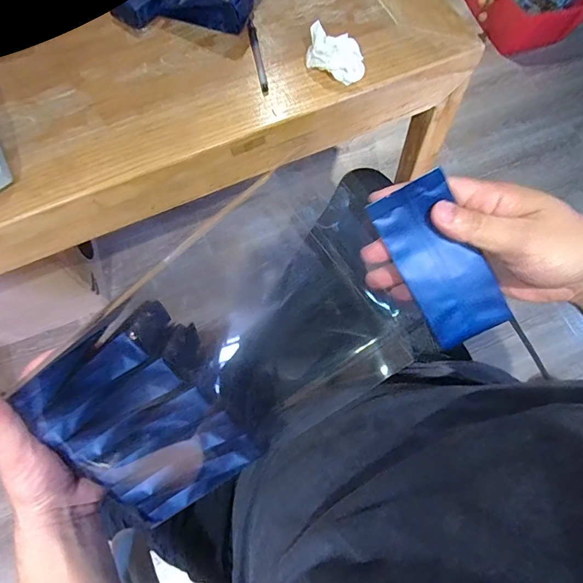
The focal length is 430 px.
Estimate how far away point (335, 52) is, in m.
0.540
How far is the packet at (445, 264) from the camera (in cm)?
30.0
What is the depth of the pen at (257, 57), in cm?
58.2
